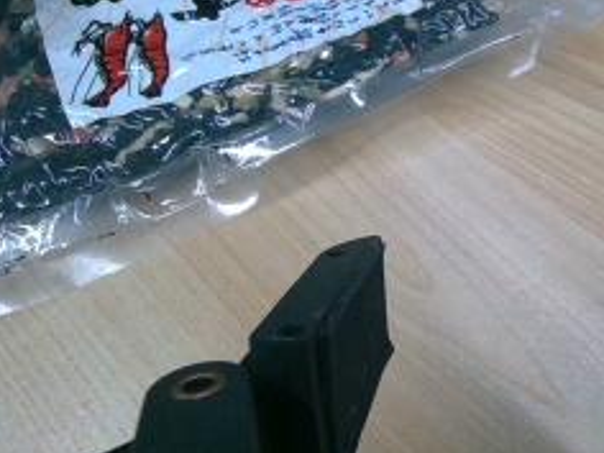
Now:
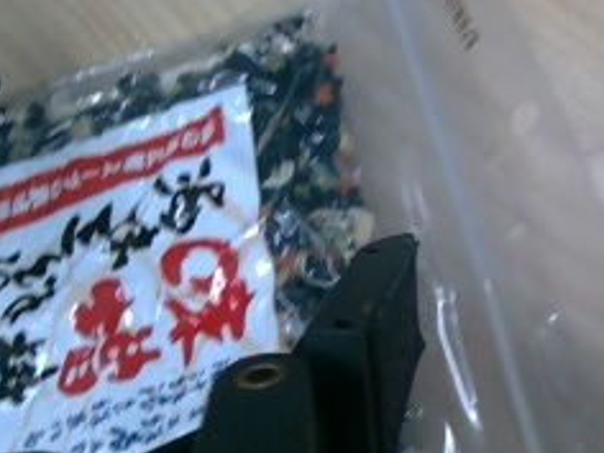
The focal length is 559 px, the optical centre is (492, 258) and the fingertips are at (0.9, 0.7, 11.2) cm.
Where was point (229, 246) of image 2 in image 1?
out of view
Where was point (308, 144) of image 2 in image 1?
out of view
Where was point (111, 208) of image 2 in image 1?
out of view
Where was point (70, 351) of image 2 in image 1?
out of view
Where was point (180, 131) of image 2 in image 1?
out of view
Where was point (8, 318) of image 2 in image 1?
out of view
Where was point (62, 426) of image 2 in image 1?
[258, 20]
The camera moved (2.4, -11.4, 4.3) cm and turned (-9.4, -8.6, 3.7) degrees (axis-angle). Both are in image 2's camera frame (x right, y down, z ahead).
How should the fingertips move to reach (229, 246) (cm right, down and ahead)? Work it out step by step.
Match in image 1: out of view, so can't triangulate
Estimated depth ≈ 13.5 cm
Right of the camera = (x - centre x) × depth / focal length = (229 - 492) × 13.5 / 559 = -6.4 cm
Down from the camera = (y - centre y) × depth / focal length = (246 - 258) × 13.5 / 559 = -0.3 cm
Offset = (right, down, depth) - fingertips = (-6.4, -0.3, 13.5) - (0.9, 0.7, 11.2) = (-7.3, -1.0, 2.3) cm
Between the fingers? no
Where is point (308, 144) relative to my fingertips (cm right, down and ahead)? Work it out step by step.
Match in image 1: out of view, so can't triangulate
Estimated depth ≈ 14.4 cm
Right of the camera = (x - centre x) × depth / focal length = (308 - 492) × 14.4 / 559 = -4.7 cm
Down from the camera = (y - centre y) × depth / focal length = (144 - 258) × 14.4 / 559 = -2.9 cm
Offset = (right, down, depth) - fingertips = (-4.7, -2.9, 14.4) - (0.9, 0.7, 11.2) = (-5.6, -3.6, 3.2) cm
Between the fingers? no
